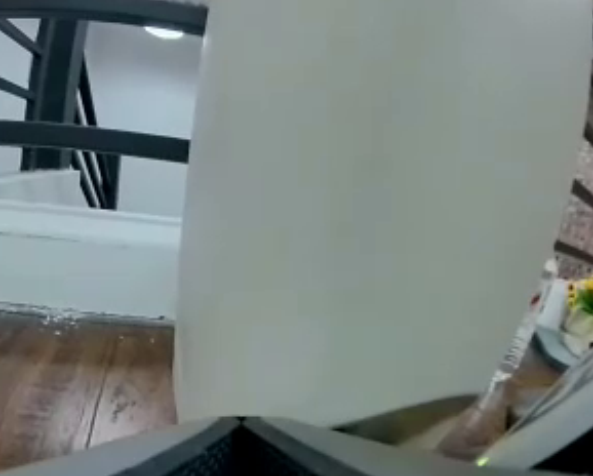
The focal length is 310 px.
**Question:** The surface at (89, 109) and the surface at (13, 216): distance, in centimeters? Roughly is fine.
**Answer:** About 176 cm apart.

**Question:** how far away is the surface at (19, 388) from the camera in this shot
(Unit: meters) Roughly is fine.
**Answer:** It's roughly 0.17 m from the lens.

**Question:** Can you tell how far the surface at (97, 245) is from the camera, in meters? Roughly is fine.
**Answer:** Somewhere near 0.31 m.

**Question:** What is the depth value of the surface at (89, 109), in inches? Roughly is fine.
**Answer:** It's 64 in away.

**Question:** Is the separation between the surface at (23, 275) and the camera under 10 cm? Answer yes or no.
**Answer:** no

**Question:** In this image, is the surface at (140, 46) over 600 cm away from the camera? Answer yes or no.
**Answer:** no

